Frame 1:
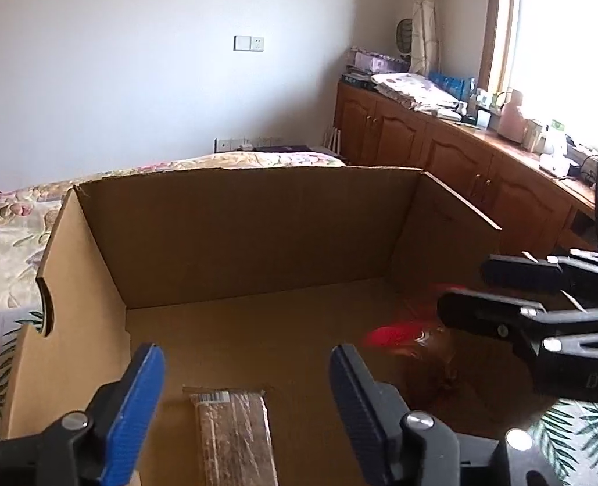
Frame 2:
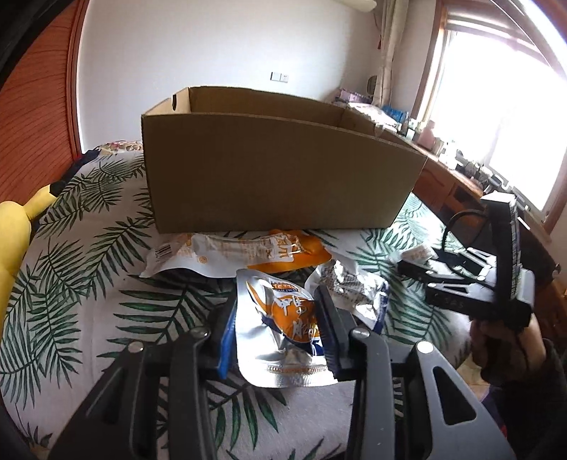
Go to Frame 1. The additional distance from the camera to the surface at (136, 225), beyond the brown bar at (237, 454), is 7.0cm.
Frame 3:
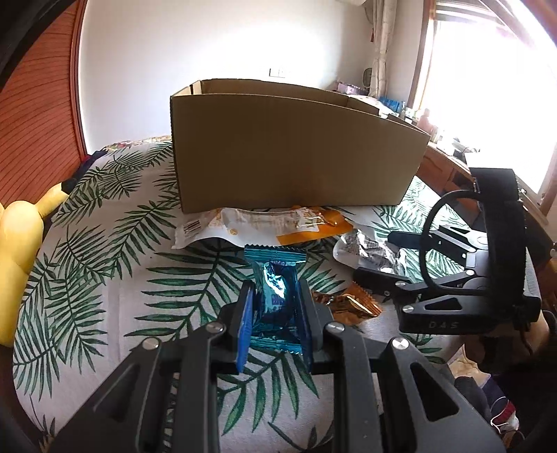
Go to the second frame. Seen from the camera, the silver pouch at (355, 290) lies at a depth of 17.6cm.
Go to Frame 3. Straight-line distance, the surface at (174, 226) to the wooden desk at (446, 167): 139.7cm.
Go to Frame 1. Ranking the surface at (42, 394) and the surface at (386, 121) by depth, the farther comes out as the surface at (386, 121).
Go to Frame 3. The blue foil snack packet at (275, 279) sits 11.7cm from the camera.
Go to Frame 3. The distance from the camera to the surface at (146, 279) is 14.7cm.
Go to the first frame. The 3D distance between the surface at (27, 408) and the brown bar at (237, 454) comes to 12.4cm.
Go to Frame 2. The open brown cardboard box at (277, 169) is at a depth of 18.6cm.
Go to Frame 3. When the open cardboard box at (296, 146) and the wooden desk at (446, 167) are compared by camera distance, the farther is the wooden desk.
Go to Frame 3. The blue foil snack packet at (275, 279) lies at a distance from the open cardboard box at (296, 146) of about 12.8cm.
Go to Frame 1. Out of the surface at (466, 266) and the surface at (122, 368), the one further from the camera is the surface at (466, 266).
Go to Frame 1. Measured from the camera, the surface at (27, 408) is 9.0cm away.
